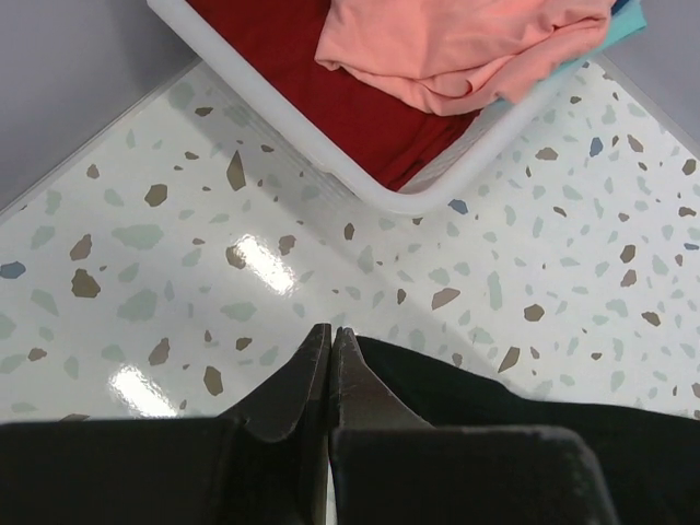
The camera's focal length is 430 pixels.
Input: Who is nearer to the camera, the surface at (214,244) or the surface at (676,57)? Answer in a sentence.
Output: Out of the surface at (214,244) and the surface at (676,57), closest to the camera is the surface at (214,244).
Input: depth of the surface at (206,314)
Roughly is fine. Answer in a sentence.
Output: Seen from the camera, the surface at (206,314) lies at a depth of 0.31 meters.
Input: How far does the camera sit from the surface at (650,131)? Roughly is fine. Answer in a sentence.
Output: The z-distance from the camera to the surface at (650,131) is 0.41 meters.
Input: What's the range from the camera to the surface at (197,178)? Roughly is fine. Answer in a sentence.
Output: The surface at (197,178) is at a depth of 0.33 meters.
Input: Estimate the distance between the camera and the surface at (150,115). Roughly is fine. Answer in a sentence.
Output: From where the picture was taken, the surface at (150,115) is about 0.33 meters away.
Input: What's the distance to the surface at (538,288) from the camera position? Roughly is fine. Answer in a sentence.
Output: Measured from the camera, the surface at (538,288) is 0.36 meters away.
